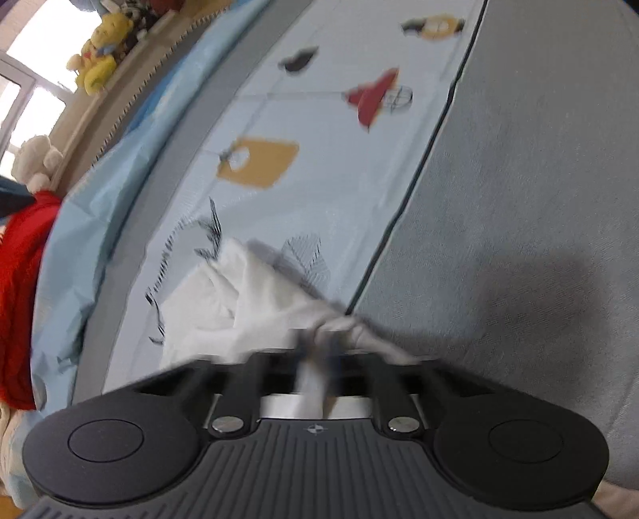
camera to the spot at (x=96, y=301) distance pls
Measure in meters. 0.473m
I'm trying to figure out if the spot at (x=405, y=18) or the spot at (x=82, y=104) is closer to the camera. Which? The spot at (x=405, y=18)
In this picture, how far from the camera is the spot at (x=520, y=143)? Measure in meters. 0.165m
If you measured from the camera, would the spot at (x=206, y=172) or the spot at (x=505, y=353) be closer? The spot at (x=505, y=353)
